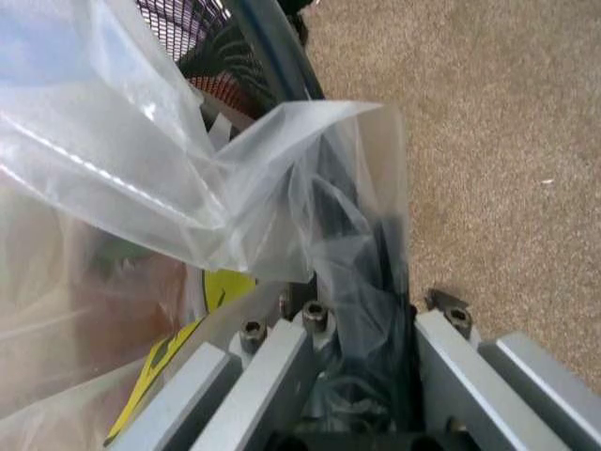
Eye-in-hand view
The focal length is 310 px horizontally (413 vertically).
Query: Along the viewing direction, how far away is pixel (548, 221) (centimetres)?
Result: 29.2 cm
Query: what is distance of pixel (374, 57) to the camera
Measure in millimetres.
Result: 387 mm
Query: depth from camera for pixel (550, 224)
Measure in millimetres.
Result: 291 mm
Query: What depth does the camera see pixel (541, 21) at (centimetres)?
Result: 32.0 cm
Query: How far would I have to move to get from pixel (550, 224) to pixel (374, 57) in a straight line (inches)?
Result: 9.3 in
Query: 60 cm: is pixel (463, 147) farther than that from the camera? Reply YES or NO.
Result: NO
